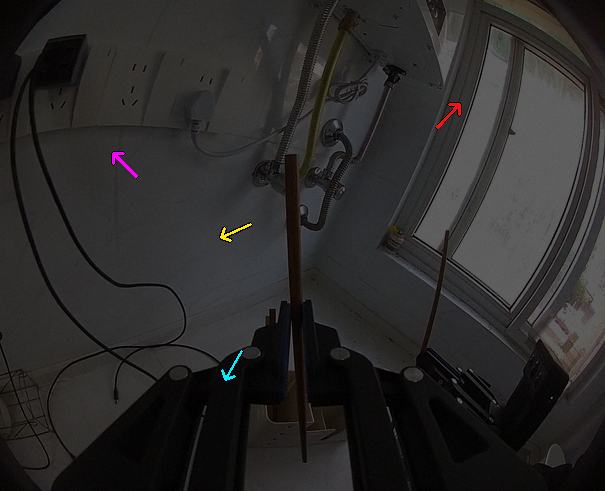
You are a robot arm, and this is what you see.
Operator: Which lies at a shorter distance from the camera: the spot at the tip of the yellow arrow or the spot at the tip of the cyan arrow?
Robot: the spot at the tip of the cyan arrow
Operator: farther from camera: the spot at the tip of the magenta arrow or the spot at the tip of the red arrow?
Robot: the spot at the tip of the red arrow
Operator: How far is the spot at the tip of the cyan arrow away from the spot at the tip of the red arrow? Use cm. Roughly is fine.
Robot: about 79 centimetres
